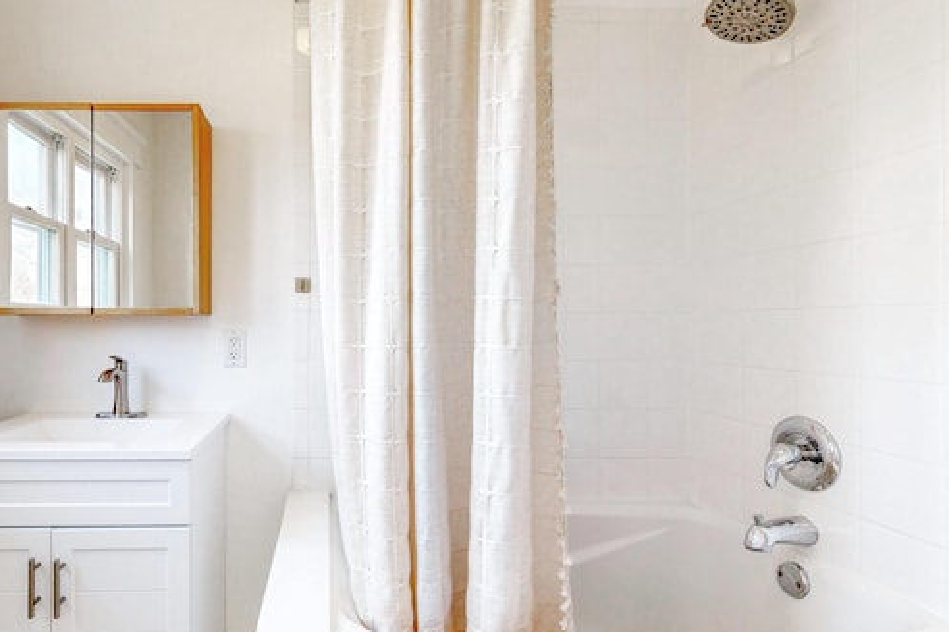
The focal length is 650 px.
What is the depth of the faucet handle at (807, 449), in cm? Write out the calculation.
Edges: (763, 464), (842, 464)
True span ≈ 17.7 cm
Span in the image = 842 - 763 = 79 px
Depth = focal length * true span / span in the image = 650 * 17.7 / 79 = 145.6 cm
